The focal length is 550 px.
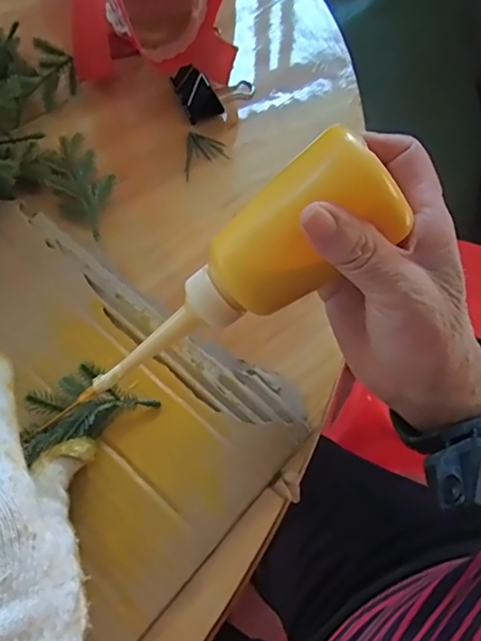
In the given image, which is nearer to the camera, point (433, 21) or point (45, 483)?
point (45, 483)

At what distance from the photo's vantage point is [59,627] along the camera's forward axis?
0.216 m

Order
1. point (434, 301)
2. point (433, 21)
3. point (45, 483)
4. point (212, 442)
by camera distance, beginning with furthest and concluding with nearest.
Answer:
point (433, 21)
point (212, 442)
point (45, 483)
point (434, 301)

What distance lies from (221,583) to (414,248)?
0.186 m

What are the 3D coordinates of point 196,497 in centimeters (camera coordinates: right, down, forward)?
(-2.3, 9.1, 28.6)

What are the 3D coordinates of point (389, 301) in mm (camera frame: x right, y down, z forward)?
(61, -8, 227)

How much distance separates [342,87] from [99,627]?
1.326 ft

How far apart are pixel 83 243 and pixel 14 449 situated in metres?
0.156

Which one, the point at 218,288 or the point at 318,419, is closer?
the point at 218,288

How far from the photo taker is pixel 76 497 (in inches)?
11.10

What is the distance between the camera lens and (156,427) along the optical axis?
0.988 ft

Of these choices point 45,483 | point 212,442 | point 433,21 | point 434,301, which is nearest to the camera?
point 434,301

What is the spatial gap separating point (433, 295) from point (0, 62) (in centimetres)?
36.3

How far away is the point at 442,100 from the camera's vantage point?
97.0 centimetres

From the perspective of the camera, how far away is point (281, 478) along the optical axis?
11.61 inches

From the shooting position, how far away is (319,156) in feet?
0.738

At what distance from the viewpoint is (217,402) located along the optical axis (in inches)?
12.17

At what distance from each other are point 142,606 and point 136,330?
0.144 metres

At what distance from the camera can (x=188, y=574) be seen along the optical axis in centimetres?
27.1

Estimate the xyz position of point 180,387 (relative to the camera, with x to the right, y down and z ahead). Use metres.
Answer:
(-0.034, 0.037, 0.312)

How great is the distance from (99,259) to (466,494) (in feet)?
0.808

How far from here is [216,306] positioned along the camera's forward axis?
252 millimetres

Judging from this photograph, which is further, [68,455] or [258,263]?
[68,455]
